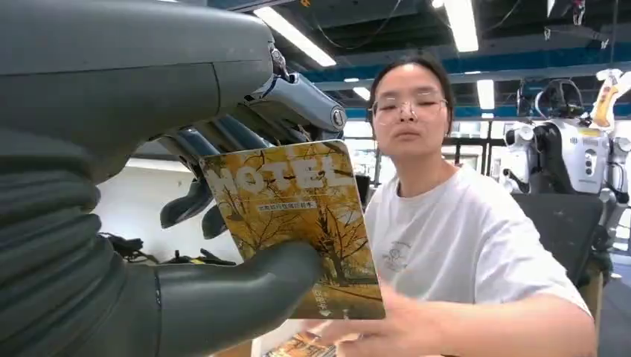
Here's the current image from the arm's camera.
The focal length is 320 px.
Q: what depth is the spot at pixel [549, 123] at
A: 1487 mm.
